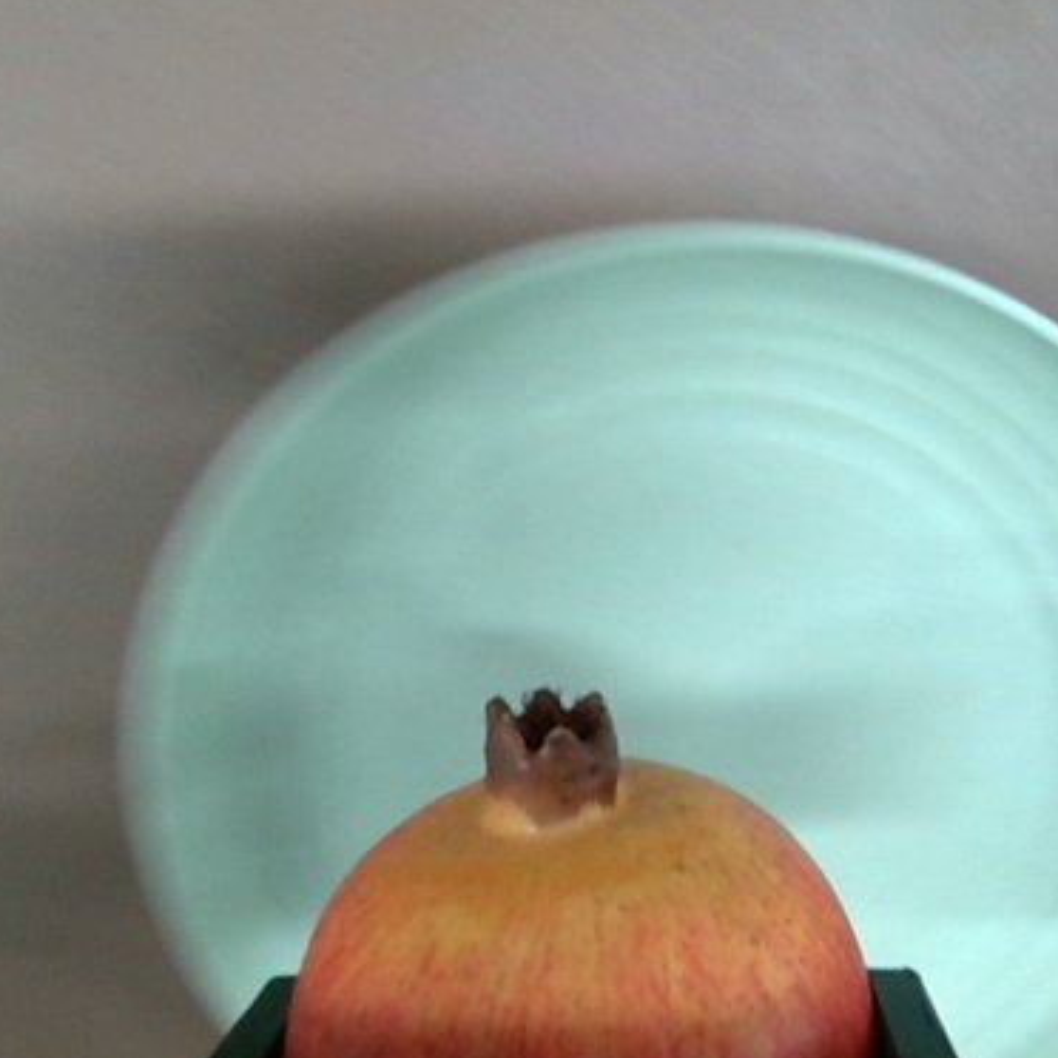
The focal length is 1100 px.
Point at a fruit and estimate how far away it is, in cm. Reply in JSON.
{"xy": [578, 1050], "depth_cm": 11.0}
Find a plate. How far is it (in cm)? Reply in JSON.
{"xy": [880, 564], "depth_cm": 21.7}
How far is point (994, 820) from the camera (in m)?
0.24
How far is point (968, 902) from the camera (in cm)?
24.3
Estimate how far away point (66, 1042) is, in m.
0.26
